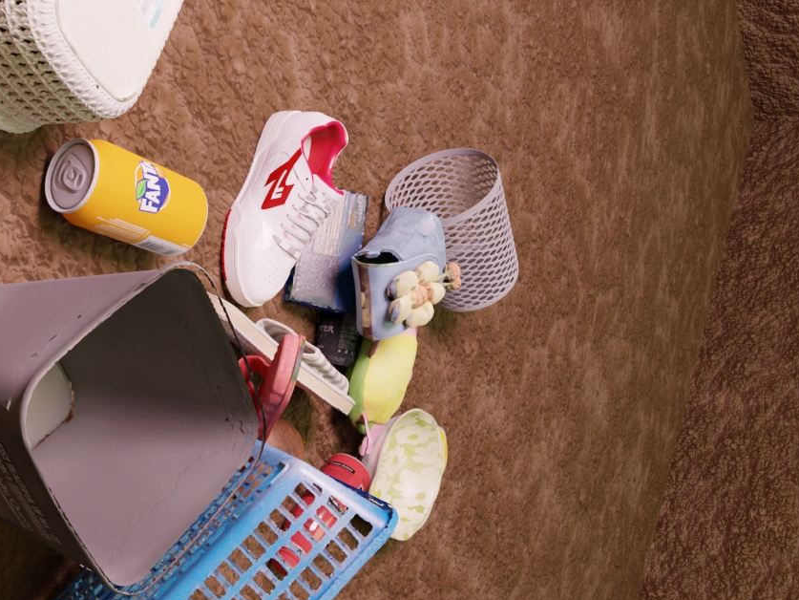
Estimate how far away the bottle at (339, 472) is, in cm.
112.1
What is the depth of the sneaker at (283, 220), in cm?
98.5
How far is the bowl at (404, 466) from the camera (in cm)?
126.4
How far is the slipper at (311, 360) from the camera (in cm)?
99.4
